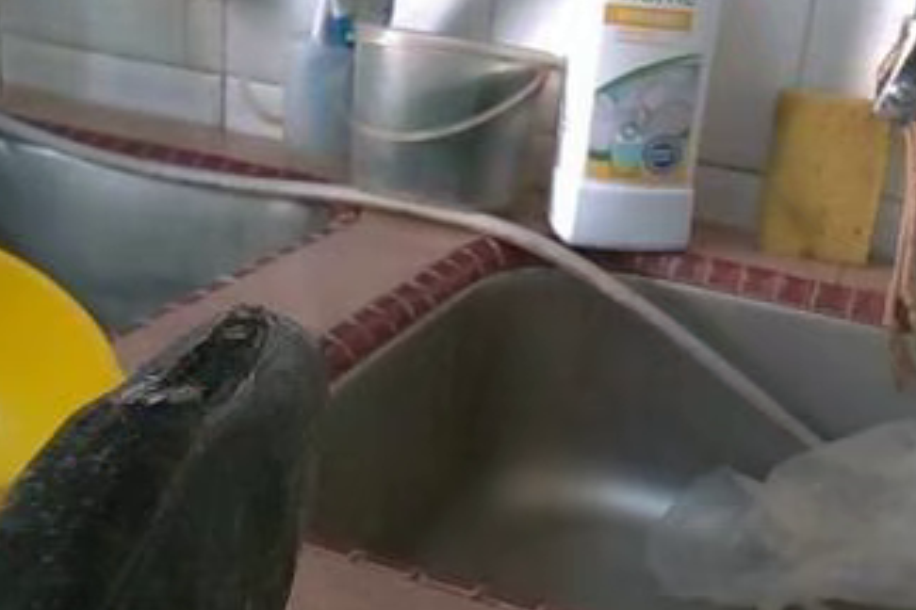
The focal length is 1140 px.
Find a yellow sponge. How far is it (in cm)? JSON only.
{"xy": [832, 148], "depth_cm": 61.5}
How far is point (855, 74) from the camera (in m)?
0.63
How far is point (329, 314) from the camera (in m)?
0.49
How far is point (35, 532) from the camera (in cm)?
6.2
